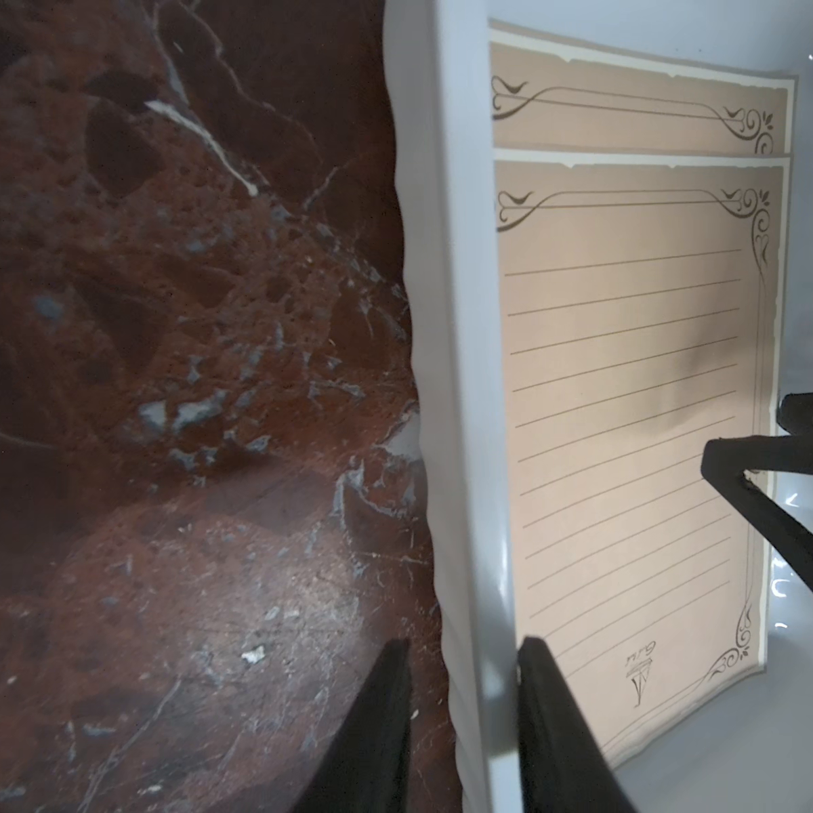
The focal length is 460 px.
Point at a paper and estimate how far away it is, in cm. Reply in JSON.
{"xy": [641, 246], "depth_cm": 17.1}
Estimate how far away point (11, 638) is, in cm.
10.9
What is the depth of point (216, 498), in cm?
12.4
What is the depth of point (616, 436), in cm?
18.2
